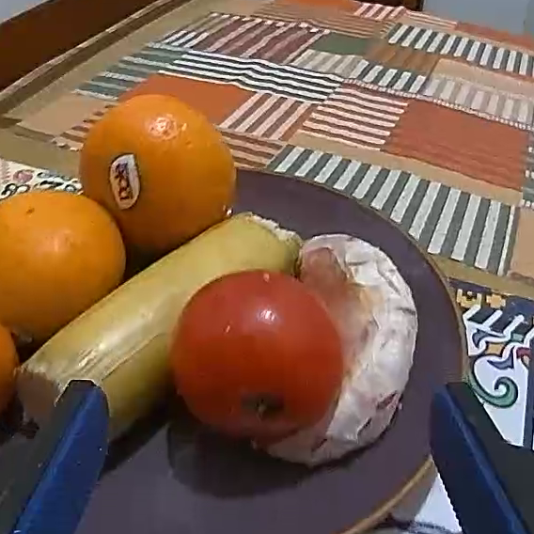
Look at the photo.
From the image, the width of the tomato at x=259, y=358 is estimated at 4.7 cm.
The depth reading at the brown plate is 15.9 cm.
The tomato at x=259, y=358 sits 14.8 cm from the camera.
